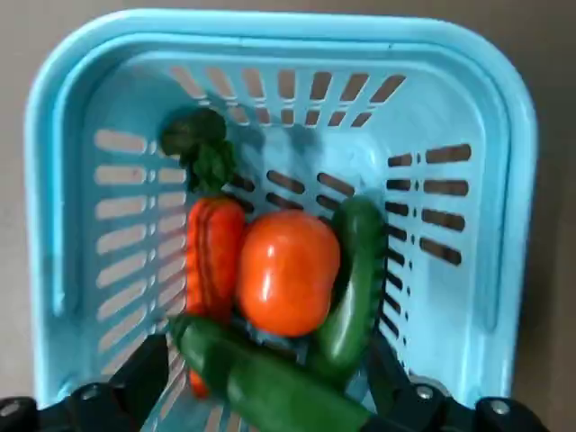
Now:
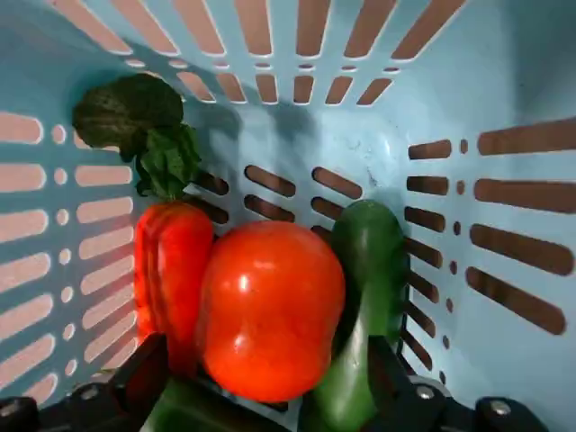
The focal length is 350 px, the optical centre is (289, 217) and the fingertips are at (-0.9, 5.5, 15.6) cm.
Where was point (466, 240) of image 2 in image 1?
[420, 220]
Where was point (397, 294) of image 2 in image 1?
[378, 264]
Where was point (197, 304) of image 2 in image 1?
[233, 270]
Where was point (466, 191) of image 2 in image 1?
[419, 187]
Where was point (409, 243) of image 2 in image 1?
[387, 227]
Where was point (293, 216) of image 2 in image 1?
[303, 208]
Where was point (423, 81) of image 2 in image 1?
[393, 114]
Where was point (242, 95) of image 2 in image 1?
[269, 120]
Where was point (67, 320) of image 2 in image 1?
[152, 272]
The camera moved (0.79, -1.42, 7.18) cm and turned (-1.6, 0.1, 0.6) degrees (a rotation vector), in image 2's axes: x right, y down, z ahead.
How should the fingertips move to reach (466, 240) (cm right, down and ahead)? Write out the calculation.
Match in image 1: (420, 220)
Lens distortion: small
Corrected for the turn = (420, 220) rotated by (1.6, -0.1, -0.6) degrees = (419, 209)
Shift in x = 419 − 466 = -47 px
Pixels from centre = 419 − 289 = 130 px
Depth = (focal length × move right − pixels from centre × move ahead) ÷ shift = (350 × 0.79 − 130 × 7.18) ÷ (-47) = (276.5 − 933.4) ÷ (-47) = -656.9 ÷ (-47) = 14.0 cm
Right of the camera = (x − centre x) × depth ÷ focal length = (466 − 289) × 14.0 ÷ 350 = 7.1 cm
Down from the camera = (y − centre y) × depth ÷ focal length = (240 − 217) × 14.0 ÷ 350 = 0.9 cm
Offset = (right, down, depth) − fingertips = (7.1, 0.9, 14.0) − (-0.9, 5.5, 15.6) = (8.0, -4.6, -1.6) cm
Between the fingers? no
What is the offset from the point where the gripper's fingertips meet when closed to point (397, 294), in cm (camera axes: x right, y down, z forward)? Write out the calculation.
Match in image 1: (378, 264)
Lens distortion: small
Corrected for the turn = (378, 264) rotated by (1.6, -0.1, -0.6) degrees = (377, 253)
Shift in y = 253 − 294 = -41 px
Pixels from centre = 253 − 217 = 36 px
Depth = (focal length × move down − pixels from centre × move ahead) ÷ shift = (350 × (-1.42) − 36 × 7.18) ÷ (-41) = (-497 − 258.48) ÷ (-41) = -755.48 ÷ (-41) = 18.4 cm
Right of the camera = (x − centre x) × depth ÷ focal length = (397 − 289) × 18.4 ÷ 350 = 5.7 cm
Down from the camera = (y − centre y) × depth ÷ focal length = (294 − 217) × 18.4 ÷ 350 = 4.0 cm
Offset = (right, down, depth) − fingertips = (5.7, 4.0, 18.4) − (-0.9, 5.5, 15.6) = (6.6, -1.5, 2.8) cm
Between the fingers? no
